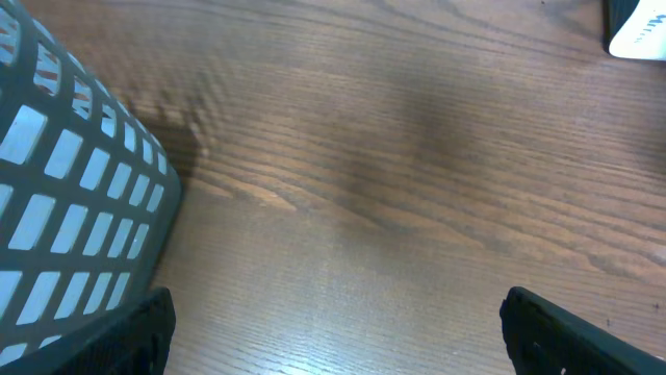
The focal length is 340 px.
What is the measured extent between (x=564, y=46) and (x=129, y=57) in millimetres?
453

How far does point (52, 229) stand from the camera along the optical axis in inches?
6.70

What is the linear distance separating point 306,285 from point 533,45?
316 millimetres

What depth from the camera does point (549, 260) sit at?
27.1cm

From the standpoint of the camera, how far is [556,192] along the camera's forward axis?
0.29 metres

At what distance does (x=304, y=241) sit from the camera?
293 mm

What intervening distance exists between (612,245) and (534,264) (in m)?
0.07

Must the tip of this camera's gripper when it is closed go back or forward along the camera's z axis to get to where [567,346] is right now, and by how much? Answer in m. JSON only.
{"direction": "back", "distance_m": 0.030}

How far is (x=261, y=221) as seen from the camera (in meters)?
0.30

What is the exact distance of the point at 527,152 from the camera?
29.9 cm

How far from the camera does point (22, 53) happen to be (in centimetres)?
14.3

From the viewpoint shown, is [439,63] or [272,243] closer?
[272,243]

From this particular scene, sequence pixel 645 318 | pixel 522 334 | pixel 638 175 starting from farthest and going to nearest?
pixel 638 175 → pixel 645 318 → pixel 522 334

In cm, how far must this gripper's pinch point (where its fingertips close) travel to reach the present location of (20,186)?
15.3

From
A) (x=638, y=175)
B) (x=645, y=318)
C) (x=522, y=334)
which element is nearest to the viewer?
(x=522, y=334)

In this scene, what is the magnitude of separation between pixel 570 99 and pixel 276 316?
32.7cm

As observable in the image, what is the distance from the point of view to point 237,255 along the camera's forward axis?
0.29 m

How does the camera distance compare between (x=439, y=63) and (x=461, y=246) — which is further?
(x=439, y=63)

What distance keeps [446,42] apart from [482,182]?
15.0 centimetres

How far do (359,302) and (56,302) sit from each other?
19.8 centimetres

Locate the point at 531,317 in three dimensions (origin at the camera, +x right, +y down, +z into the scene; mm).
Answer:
(45, 30, 78)

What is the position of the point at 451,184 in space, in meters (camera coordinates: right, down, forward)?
(0.101, -0.003, 0.296)

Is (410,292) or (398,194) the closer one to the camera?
(410,292)

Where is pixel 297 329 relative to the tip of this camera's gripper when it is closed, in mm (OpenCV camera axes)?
(-30, 80, 178)

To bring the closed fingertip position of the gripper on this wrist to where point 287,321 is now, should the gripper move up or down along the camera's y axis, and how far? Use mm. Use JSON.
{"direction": "down", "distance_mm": 74}

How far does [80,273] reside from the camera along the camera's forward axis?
19.7cm

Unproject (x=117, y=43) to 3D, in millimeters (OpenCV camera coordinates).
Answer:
(-246, -164, 377)
